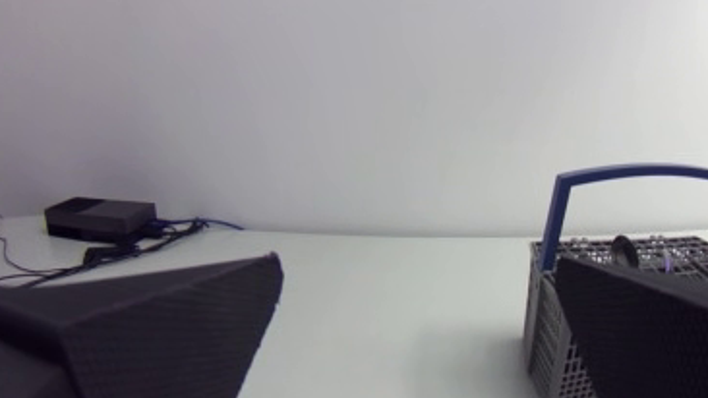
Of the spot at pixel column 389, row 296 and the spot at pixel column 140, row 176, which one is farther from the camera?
The spot at pixel column 140, row 176.
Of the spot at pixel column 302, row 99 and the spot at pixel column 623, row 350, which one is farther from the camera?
The spot at pixel column 302, row 99.
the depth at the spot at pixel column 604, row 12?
66.4 cm.
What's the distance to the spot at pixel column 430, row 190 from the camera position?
80.1 cm.
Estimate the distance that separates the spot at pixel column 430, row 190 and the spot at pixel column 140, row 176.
61.5 cm.
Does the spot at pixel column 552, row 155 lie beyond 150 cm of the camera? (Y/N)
N.
